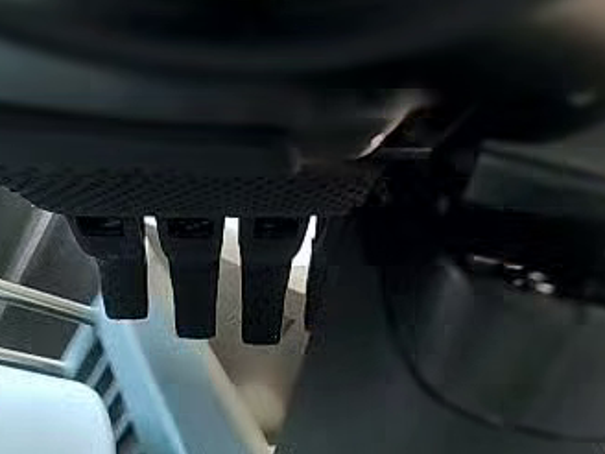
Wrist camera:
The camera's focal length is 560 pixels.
measured depth of the point at (201, 237): 13.6 cm
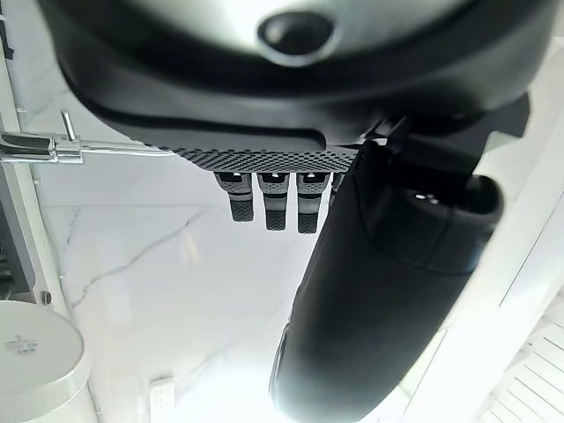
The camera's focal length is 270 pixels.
measured depth of the point at (40, 407): 27.5 cm
